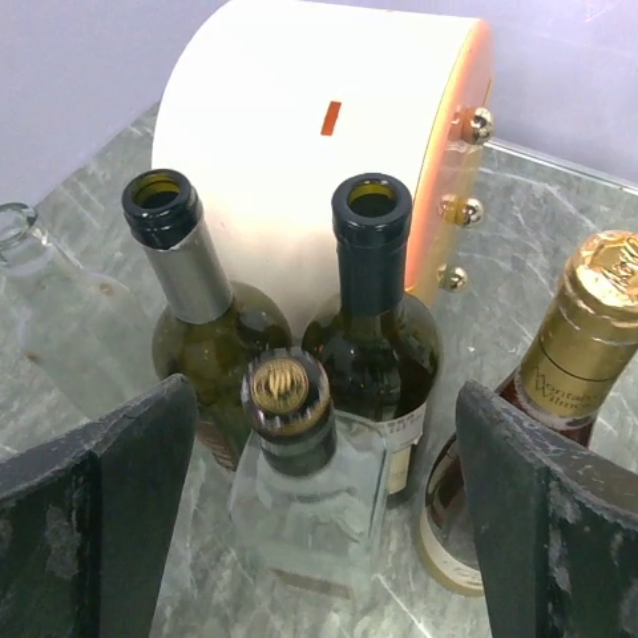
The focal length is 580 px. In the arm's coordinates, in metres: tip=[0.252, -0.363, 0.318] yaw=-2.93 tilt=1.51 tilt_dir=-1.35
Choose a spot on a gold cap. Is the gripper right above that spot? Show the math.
Gold cap: pixel (617, 286)
Going straight down, the gripper lands at: (341, 516)
Error right in the picture ~ 0.075 m
Error up in the picture ~ 0.021 m
Picture right, in the arm's axes = (cos(yaw), sin(yaw)) = (cos(-2.93), sin(-2.93)) = (-0.978, -0.210)
Picture up, in the arm's axes = (-sin(yaw), cos(yaw)) = (0.210, -0.978)
Move = error right * picture right + error up * picture up = 0.075 * (-0.978, -0.210) + 0.021 * (0.210, -0.978) = (-0.069, -0.036) m
Goal = tip + move = (0.252, -0.363) + (-0.069, -0.036) = (0.183, -0.399) m
Length of the move = sqrt((-0.069)**2 + (-0.036)**2) = 0.078 m
Lined up (within 0.02 m)? 0.078 >= 0.02, so no
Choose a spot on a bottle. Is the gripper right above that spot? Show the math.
Bottle: pixel (371, 335)
Going straight down, the gripper lands at: (341, 516)
Error right in the picture ~ 0.013 m
Error up in the picture ~ 0.074 m
Picture right, in the arm's axes = (cos(yaw), sin(yaw)) = (cos(-2.93), sin(-2.93)) = (-0.978, -0.210)
Picture up, in the arm's axes = (-sin(yaw), cos(yaw)) = (0.210, -0.978)
Move = error right * picture right + error up * picture up = 0.013 * (-0.978, -0.210) + 0.074 * (0.210, -0.978) = (0.003, -0.075) m
Goal = tip + move = (0.252, -0.363) + (0.003, -0.075) = (0.255, -0.438) m
Length of the move = sqrt(0.003**2 + (-0.075)**2) = 0.075 m
Lined up (within 0.02 m)? 0.075 >= 0.02, so no
